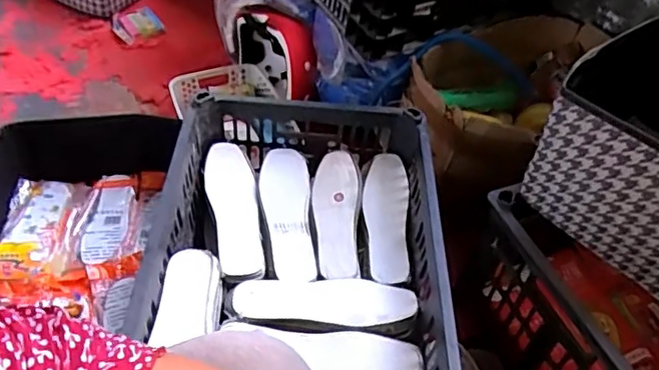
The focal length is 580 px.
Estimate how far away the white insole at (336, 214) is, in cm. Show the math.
Edge pixels: (337, 150), (336, 278)
True span ≈ 18.3 cm
Span in the image = √((337 − 336)² + (278 − 150)²) = 128 px
Depth = focal length × true span / span in the image = 580 × 18.3 / 128 = 82.9 cm
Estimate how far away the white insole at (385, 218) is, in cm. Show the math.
Edge pixels: (385, 152), (386, 284)
True span ≈ 18.7 cm
Span in the image = √((386 − 385)² + (284 − 152)²) = 132 px
Depth = focal length × true span / span in the image = 580 × 18.7 / 132 = 82.2 cm
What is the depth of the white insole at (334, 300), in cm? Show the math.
Edge pixels: (227, 306), (418, 306)
True span ≈ 23.8 cm
Span in the image = 418 − 227 = 191 px
Depth = focal length × true span / span in the image = 580 × 23.8 / 191 = 72.3 cm
